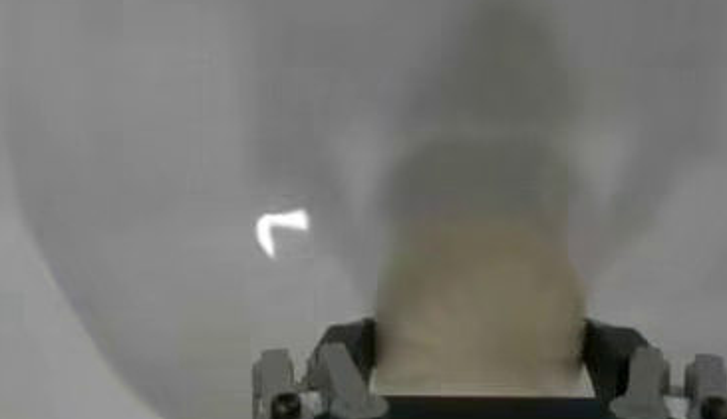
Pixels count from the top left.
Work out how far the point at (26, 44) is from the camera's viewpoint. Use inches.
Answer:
8.8 in.
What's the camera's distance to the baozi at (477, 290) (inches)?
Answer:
9.0 in.
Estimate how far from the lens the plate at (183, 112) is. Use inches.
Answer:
9.5 in.
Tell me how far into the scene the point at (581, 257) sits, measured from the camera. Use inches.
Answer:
9.7 in.
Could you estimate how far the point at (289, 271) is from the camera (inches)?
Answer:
10.0 in.
